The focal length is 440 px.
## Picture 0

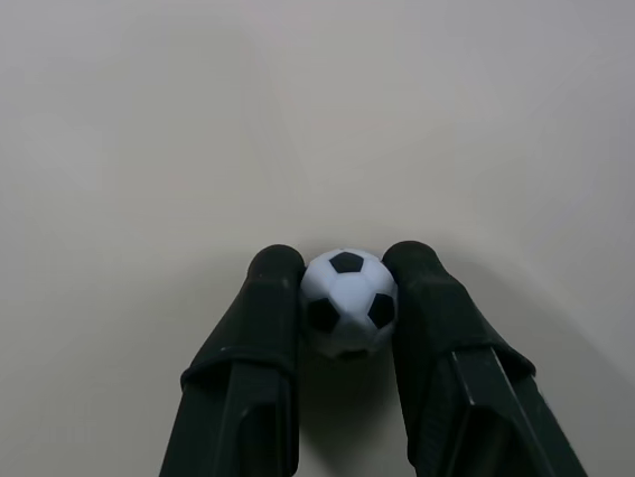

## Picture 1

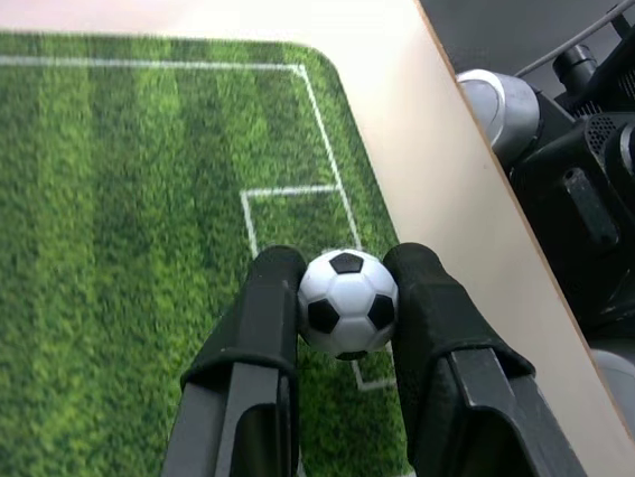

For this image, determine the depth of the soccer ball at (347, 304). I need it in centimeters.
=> 8.2 cm
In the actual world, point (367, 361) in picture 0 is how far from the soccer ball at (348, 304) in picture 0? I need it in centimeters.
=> 2.4 cm
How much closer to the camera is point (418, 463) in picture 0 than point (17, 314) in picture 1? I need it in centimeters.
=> 3.0 cm
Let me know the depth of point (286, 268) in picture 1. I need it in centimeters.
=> 8.6 cm
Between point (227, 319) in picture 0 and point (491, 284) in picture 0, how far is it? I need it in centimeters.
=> 6.9 cm
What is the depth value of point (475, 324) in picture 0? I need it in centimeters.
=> 6.6 cm
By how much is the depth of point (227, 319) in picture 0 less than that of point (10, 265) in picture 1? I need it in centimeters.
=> 3.5 cm
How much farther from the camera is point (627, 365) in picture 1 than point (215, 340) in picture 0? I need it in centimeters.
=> 20.0 cm
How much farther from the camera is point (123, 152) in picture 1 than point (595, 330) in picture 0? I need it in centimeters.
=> 2.0 cm
